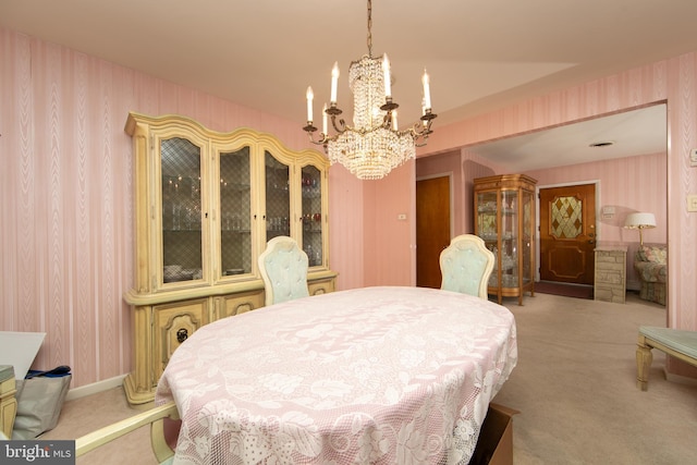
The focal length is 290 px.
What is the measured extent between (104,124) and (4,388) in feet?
5.56

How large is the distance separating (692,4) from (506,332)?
2095 mm

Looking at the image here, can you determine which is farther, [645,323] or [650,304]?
[650,304]

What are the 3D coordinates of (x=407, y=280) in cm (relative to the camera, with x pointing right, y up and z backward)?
(77, -62, -372)

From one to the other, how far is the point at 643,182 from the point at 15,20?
7875mm

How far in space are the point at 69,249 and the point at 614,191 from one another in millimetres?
7622

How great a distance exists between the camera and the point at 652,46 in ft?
6.38

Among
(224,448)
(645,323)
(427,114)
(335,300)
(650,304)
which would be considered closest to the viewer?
(224,448)

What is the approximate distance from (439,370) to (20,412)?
7.46 ft

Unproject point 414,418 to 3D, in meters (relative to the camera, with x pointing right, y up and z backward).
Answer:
(0.17, -0.47, -0.73)

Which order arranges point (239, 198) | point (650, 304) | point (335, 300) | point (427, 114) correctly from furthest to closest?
point (650, 304), point (239, 198), point (335, 300), point (427, 114)

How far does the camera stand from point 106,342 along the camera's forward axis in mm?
2090

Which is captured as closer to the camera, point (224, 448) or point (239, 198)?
point (224, 448)

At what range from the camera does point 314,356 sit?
38.1 inches

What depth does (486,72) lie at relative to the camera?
2.26 m

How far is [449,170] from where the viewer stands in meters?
4.69

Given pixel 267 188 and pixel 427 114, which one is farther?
pixel 267 188

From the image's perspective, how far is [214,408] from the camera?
2.26 feet

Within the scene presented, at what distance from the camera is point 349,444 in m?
0.64

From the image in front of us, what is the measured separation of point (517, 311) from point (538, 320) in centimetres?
40

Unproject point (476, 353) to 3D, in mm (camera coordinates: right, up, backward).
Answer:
(448, -423, -1010)

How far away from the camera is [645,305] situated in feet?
13.8

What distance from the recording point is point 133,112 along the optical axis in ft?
6.33
